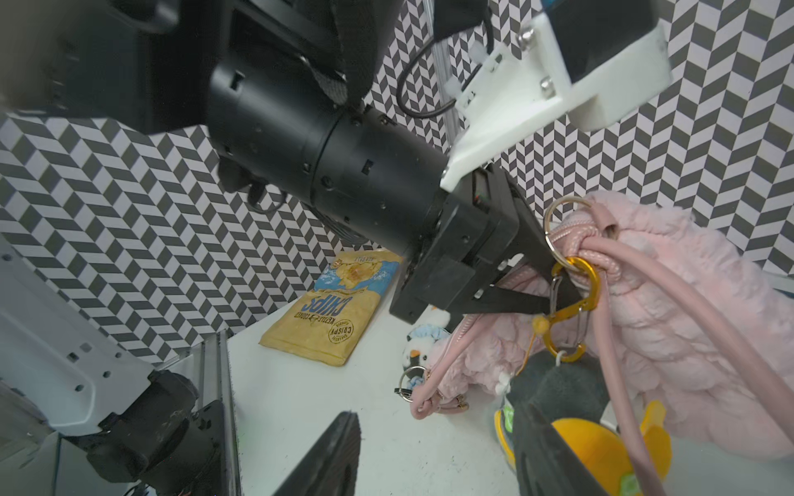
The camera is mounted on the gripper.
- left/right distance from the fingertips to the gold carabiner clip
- Probably 88 mm right.
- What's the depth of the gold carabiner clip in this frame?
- I'd say 147 mm.
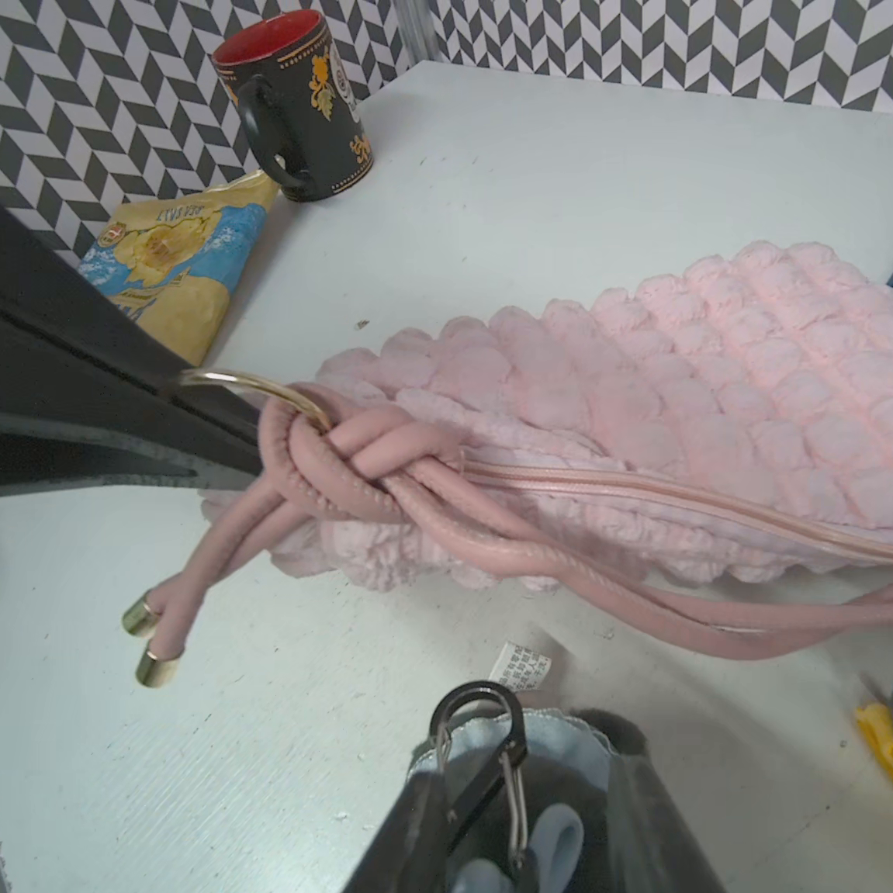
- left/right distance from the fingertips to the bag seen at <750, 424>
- Probably 91 mm right.
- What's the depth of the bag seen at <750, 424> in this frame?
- I'd say 184 mm.
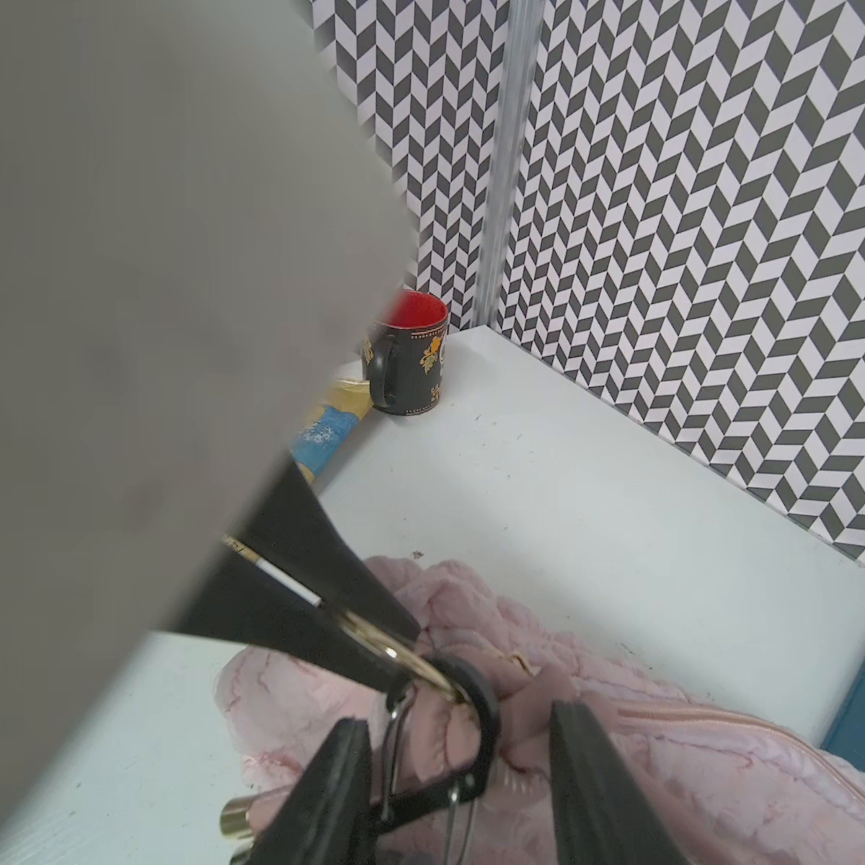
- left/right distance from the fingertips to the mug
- Probably 16 mm left.
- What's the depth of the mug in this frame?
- I'd say 514 mm.
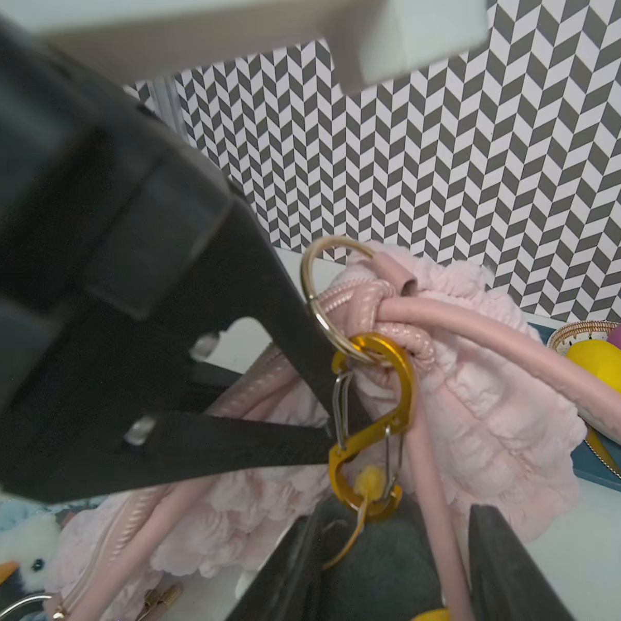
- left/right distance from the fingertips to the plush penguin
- Probably 236 mm left.
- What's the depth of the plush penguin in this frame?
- I'd say 225 mm.
